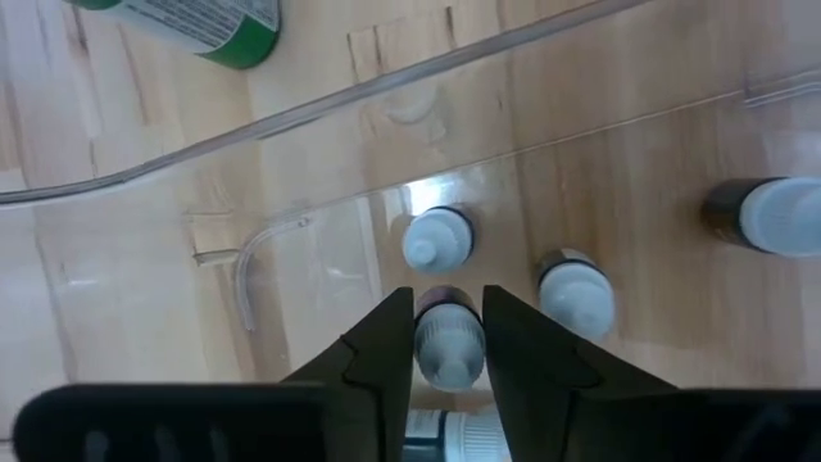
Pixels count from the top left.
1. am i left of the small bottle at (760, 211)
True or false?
True.
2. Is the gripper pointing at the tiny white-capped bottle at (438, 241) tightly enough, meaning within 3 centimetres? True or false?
True.
